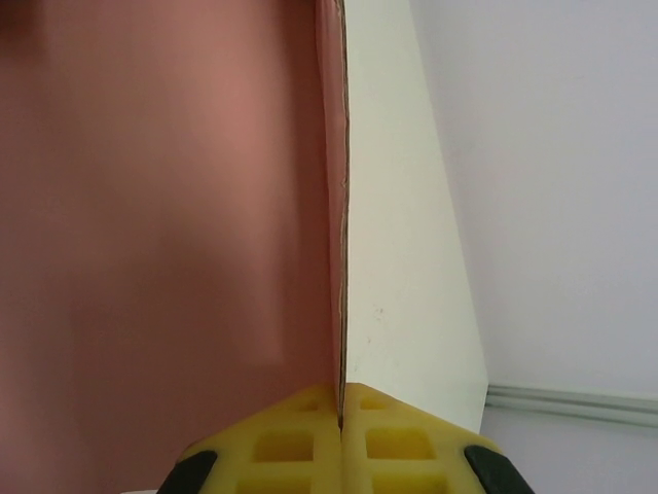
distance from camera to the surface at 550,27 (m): 0.41
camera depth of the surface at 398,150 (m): 0.38
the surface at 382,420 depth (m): 0.07
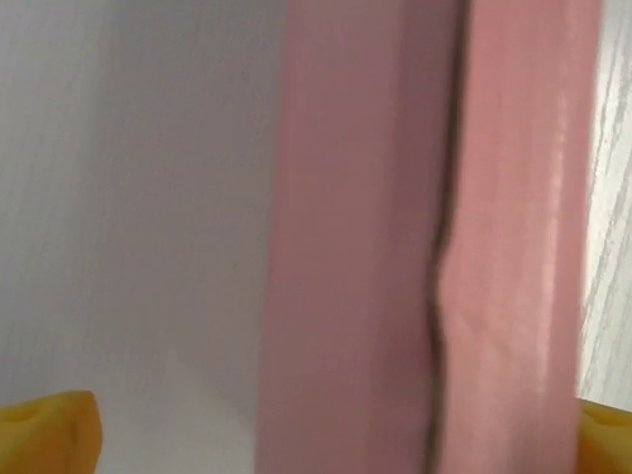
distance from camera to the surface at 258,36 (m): 0.16
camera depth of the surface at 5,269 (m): 0.17
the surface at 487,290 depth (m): 0.07
